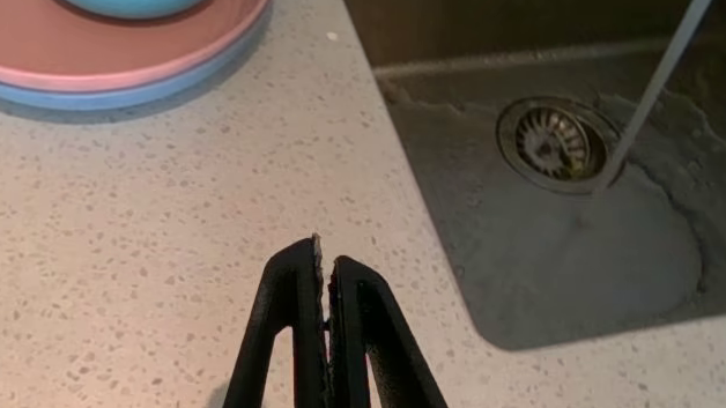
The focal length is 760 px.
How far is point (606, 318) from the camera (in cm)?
56.5
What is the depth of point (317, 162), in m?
0.333
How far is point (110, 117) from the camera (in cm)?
34.0
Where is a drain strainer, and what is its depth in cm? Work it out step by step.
Location: (558, 134)
Endpoints: (498, 122), (605, 162)
Span in pixels = sqrt((605 - 498)^2 + (162 - 122)^2) = 114 px
Physical span: about 9.6 cm
Depth = focal length * physical span / span in pixels = 760 * 9.6 / 114 = 64.0 cm
